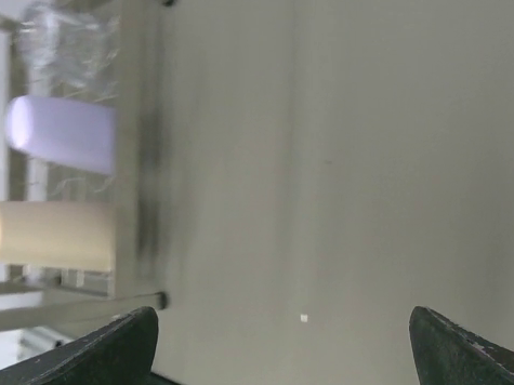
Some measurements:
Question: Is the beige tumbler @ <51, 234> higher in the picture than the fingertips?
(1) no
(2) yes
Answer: 2

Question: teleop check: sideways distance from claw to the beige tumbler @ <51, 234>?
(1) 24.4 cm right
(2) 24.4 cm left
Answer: 2

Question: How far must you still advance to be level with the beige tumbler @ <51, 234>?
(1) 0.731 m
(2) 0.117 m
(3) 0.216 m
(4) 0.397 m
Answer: 3

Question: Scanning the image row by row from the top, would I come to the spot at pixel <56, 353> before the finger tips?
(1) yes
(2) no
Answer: 2

